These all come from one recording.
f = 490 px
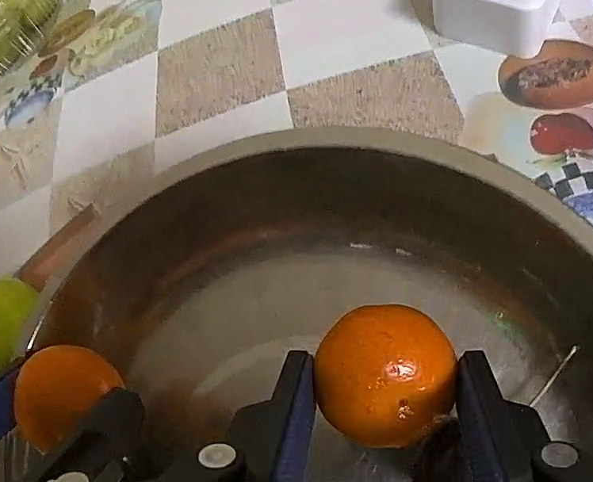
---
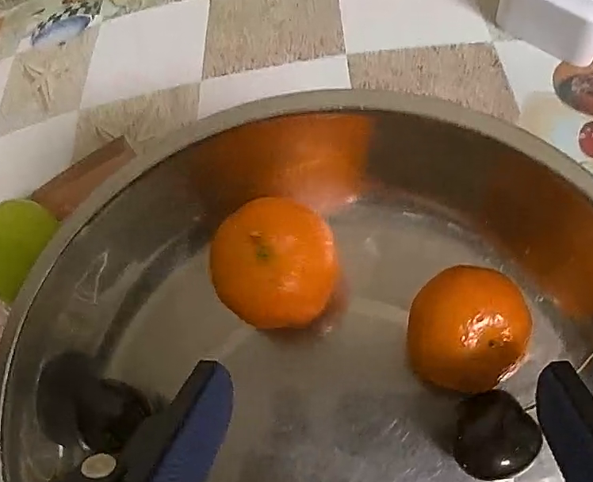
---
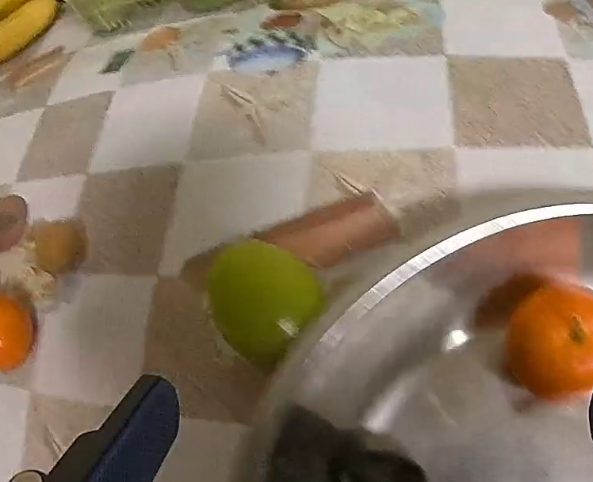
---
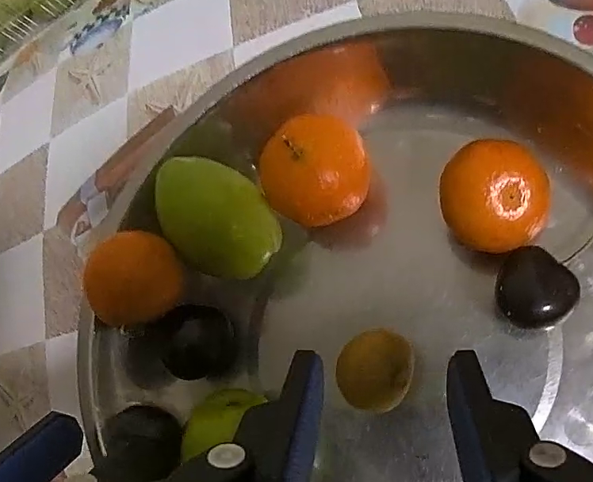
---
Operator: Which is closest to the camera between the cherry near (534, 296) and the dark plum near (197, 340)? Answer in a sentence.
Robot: That's the cherry.
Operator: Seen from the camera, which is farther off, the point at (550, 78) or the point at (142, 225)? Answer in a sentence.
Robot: The point at (142, 225) lies farther out.
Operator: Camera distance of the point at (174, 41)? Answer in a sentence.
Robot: I'd estimate 25.7 cm.
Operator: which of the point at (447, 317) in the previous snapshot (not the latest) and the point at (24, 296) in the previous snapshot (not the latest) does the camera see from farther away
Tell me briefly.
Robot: The point at (24, 296) in the previous snapshot (not the latest).
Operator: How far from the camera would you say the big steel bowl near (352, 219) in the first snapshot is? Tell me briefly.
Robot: Depth: 16.4 cm.
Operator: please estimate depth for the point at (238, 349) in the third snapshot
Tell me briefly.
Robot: Depth: 16.9 cm.
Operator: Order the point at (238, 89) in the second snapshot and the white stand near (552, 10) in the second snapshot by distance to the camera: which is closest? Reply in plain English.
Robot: The white stand near (552, 10) in the second snapshot, I think.
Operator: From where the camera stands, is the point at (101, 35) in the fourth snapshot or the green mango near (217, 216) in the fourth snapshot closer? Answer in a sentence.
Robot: The green mango near (217, 216) in the fourth snapshot is closer.
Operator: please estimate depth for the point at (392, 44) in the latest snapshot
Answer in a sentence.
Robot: It's 17.0 cm away.
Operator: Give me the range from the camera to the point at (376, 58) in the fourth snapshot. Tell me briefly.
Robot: Somewhere near 17.6 cm.
